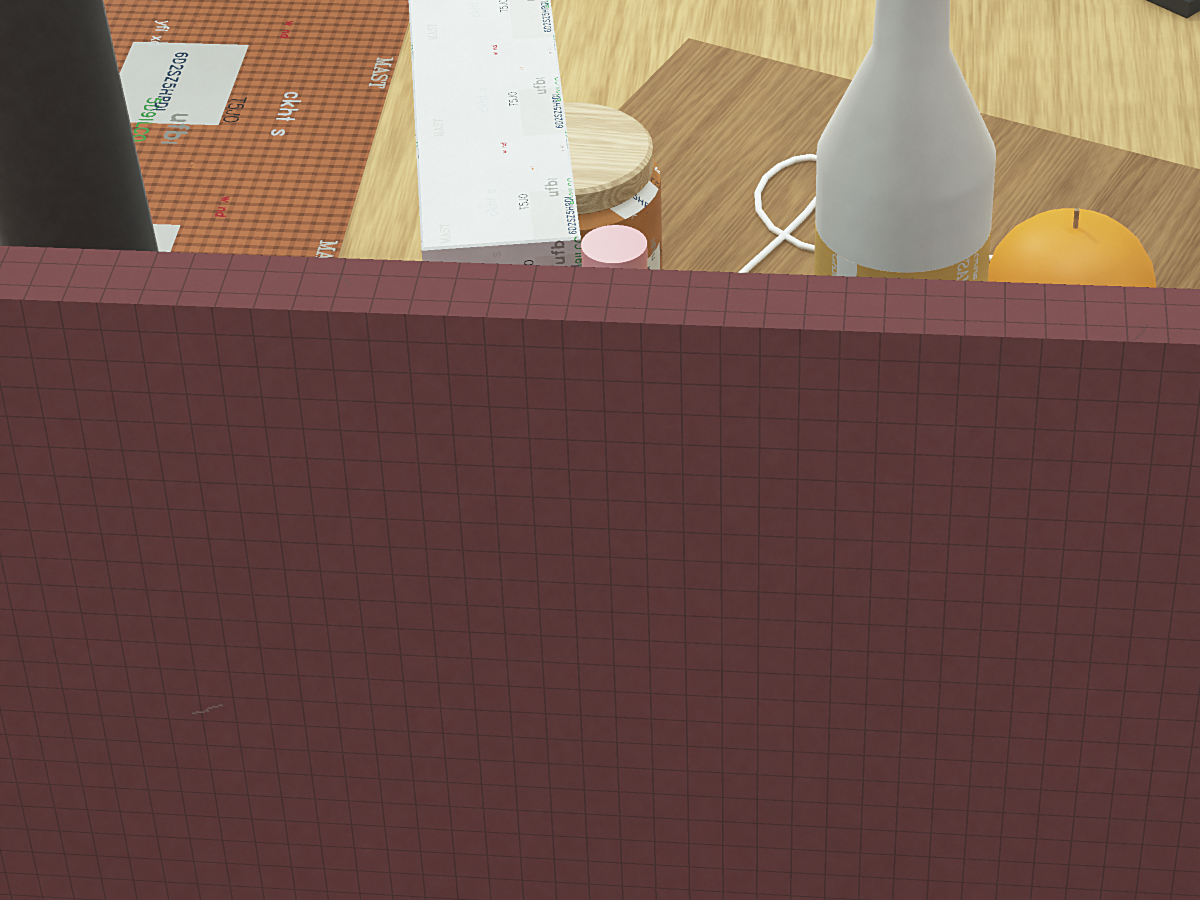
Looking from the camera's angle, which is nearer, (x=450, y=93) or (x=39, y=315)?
(x=39, y=315)

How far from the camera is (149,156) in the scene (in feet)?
9.015

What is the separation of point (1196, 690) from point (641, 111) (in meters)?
0.967

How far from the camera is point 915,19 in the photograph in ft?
3.831

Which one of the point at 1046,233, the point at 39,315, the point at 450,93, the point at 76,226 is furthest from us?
the point at 1046,233

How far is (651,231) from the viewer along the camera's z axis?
1398 mm

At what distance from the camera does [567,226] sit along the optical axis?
3.325 ft

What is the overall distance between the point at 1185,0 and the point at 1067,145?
0.507 feet

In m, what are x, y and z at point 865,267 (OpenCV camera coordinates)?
(0.113, -0.077, 1.223)

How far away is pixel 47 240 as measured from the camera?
37.95 inches

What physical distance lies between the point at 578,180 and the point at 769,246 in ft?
0.523

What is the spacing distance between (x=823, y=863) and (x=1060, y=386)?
0.529ft

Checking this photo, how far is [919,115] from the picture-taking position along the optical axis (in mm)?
1187

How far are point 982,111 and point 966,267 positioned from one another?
383mm

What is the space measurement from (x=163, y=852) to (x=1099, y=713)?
24.4 centimetres

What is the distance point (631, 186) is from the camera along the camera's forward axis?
137.4 cm

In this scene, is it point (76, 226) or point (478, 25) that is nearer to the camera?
point (76, 226)

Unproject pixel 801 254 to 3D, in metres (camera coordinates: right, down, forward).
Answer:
(0.104, -0.101, 1.490)

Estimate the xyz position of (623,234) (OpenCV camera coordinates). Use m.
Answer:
(0.011, -0.098, 1.315)

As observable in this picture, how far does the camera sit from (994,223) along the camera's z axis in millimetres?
1507

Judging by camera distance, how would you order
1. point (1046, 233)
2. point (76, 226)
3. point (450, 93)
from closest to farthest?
1. point (76, 226)
2. point (450, 93)
3. point (1046, 233)

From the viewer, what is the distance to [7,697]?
0.715 m
